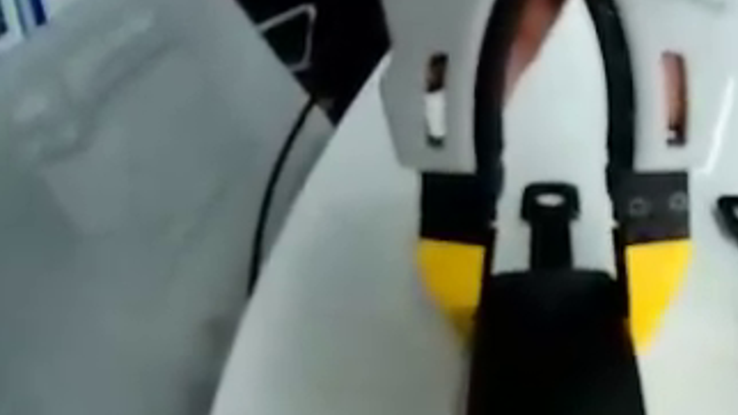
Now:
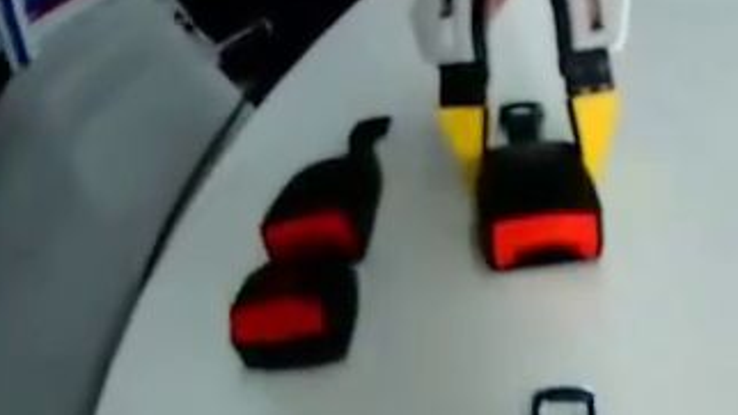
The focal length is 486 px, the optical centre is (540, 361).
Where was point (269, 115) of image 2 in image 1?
[358, 138]
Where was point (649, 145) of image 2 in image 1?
out of view
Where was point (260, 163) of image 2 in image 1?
[365, 221]
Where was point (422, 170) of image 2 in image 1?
hidden
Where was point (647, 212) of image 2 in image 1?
out of view
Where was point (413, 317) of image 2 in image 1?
out of view
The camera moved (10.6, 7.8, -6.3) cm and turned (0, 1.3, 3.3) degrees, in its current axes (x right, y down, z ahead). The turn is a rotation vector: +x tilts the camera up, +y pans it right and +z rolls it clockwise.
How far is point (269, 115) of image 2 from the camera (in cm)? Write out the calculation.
Match in image 1: (358, 138)
Lens distortion: too large to triangulate
Depth by eye ≈ 34.0 cm
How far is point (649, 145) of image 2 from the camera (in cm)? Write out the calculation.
Match in image 1: out of view, so can't triangulate
Depth by eye ≈ 26.6 cm
